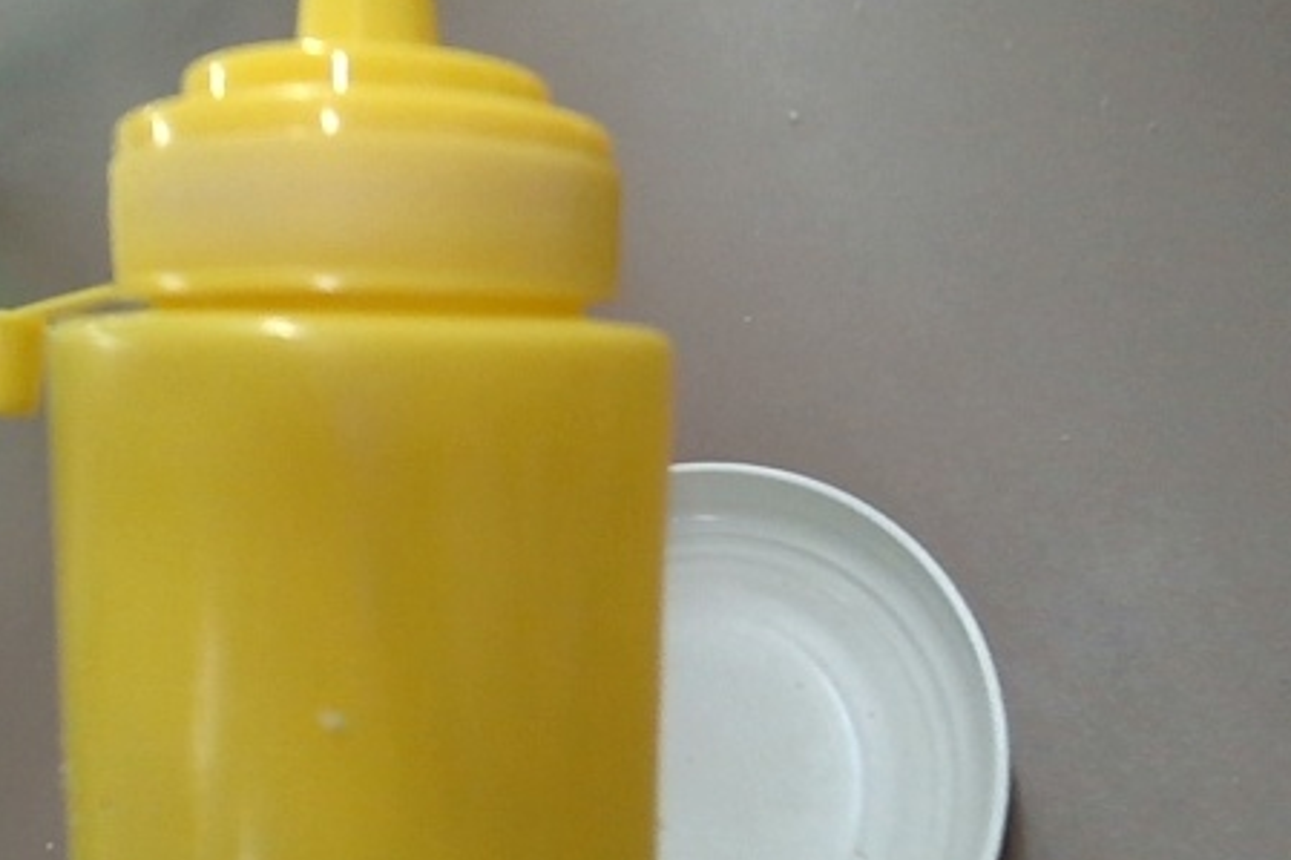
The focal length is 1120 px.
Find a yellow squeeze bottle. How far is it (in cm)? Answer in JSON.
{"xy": [363, 461], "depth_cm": 7.1}
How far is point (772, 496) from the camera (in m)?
0.333
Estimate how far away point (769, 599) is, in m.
0.333
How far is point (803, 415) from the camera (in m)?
0.371
